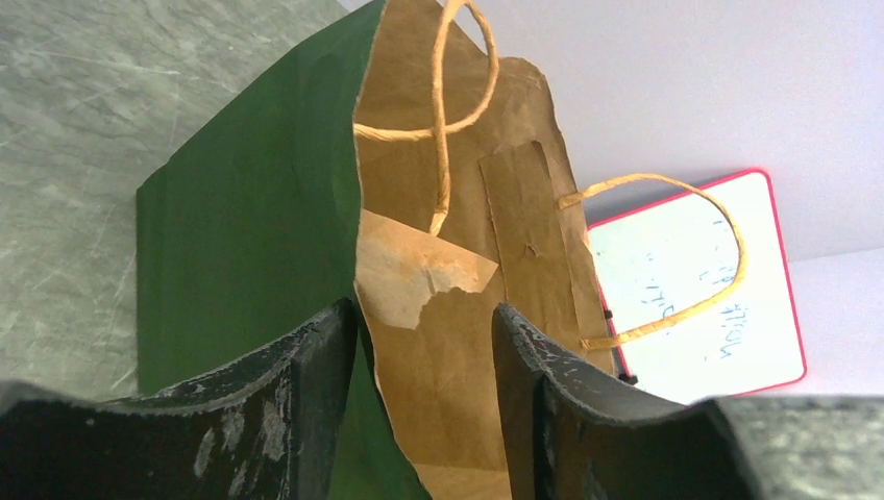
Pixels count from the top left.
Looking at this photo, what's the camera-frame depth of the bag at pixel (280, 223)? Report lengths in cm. Approximately 18.3 cm.
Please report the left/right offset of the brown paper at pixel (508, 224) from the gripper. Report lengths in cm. Right 4.3 cm.
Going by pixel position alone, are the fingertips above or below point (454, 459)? Above.
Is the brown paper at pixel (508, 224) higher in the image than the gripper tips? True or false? True.
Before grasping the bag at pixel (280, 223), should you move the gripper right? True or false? False.
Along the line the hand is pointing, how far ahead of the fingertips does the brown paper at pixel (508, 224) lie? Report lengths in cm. Approximately 9.2 cm.
